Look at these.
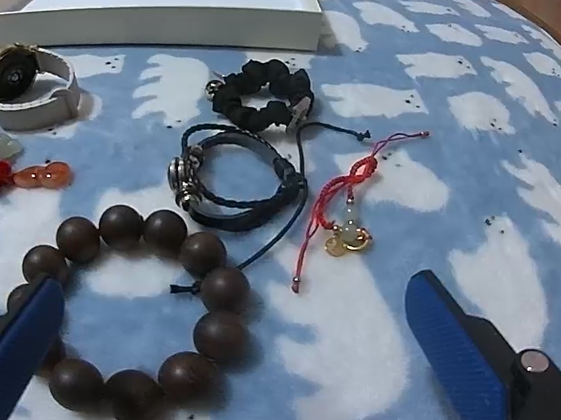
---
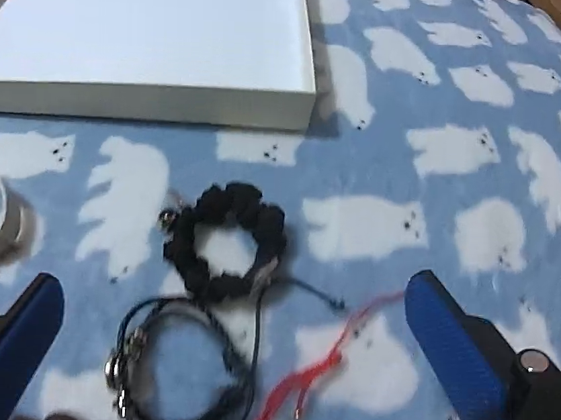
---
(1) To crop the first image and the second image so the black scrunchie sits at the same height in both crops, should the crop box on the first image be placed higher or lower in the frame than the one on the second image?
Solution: higher
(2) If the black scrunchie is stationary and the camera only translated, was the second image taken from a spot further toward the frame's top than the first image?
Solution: yes
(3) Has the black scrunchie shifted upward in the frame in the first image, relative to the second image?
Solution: yes
